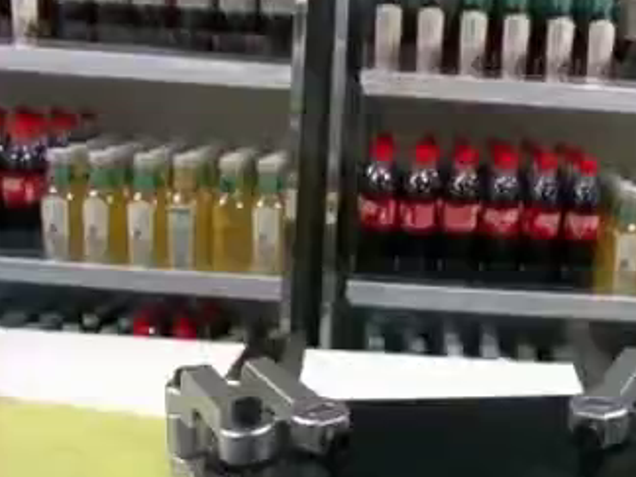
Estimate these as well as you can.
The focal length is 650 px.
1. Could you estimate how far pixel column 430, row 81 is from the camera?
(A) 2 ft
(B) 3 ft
(B)
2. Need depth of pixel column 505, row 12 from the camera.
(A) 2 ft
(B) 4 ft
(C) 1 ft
(B)
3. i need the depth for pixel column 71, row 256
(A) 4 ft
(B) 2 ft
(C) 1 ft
(A)
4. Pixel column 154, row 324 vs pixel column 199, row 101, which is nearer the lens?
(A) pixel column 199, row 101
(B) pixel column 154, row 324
(B)
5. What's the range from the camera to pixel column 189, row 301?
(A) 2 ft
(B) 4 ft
(B)
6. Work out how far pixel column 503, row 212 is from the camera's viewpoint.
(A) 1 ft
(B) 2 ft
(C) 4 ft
(C)
